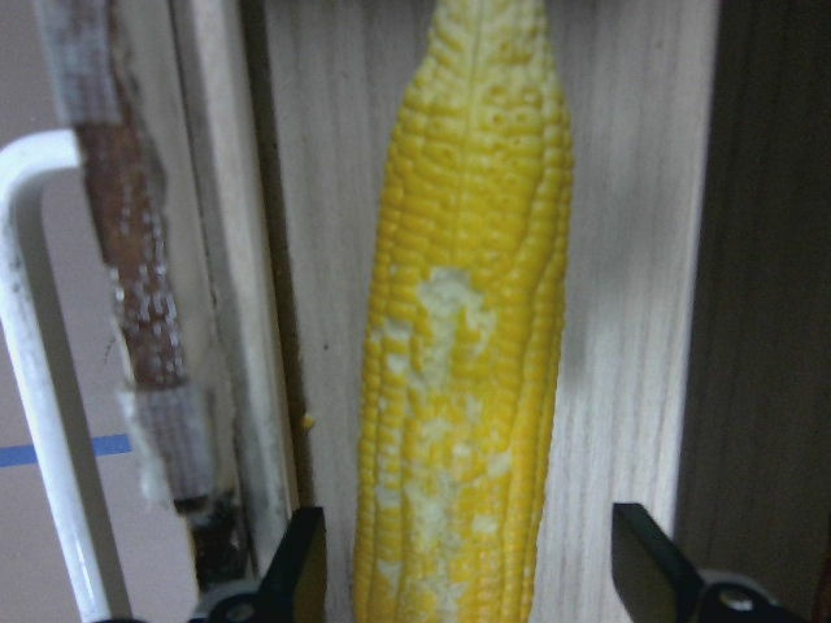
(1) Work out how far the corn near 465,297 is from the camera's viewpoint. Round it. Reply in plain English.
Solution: Somewhere near 0.13 m.
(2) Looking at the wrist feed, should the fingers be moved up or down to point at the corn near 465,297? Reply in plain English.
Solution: Should be up.
